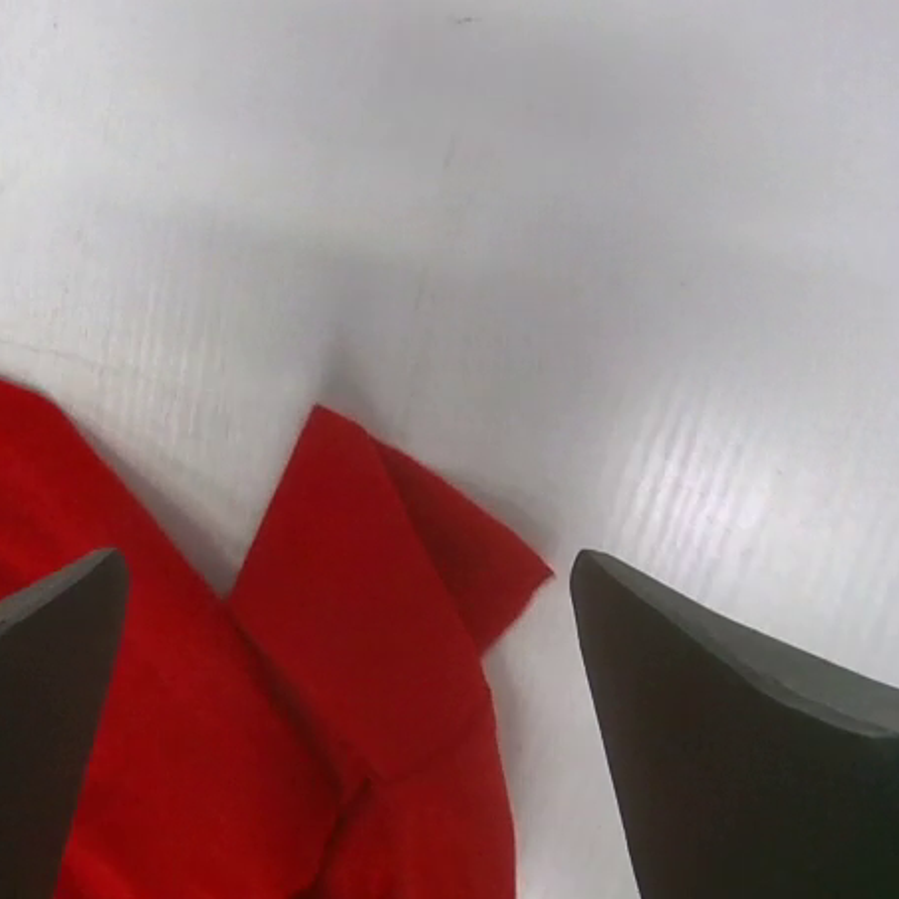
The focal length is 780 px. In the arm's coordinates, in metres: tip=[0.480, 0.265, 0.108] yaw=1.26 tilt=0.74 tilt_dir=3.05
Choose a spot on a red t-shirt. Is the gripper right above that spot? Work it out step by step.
Red t-shirt: pixel (368, 598)
Where the gripper would land: (397, 506)
Offset right in the image ≈ -0.008 m
Offset up in the image ≈ -0.026 m
Image right, in the arm's axes = (cos(yaw), sin(yaw)) = (cos(1.26), sin(1.26)) = (0.306, 0.952)
Image up, in the arm's axes = (-sin(yaw), cos(yaw)) = (-0.952, 0.306)
Move = offset right × image right + offset up × image up = -0.008 × (0.306, 0.952) + (-0.026) × (-0.952, 0.306) = (0.022, -0.016) m
Goal = tip + move = (0.480, 0.265) + (0.022, -0.016) = (0.502, 0.249) m
Length of the move = √(0.022² + (-0.016)²) = 0.027 m
Lined up (within 0.02 m)? 0.027 ≥ 0.02, so no
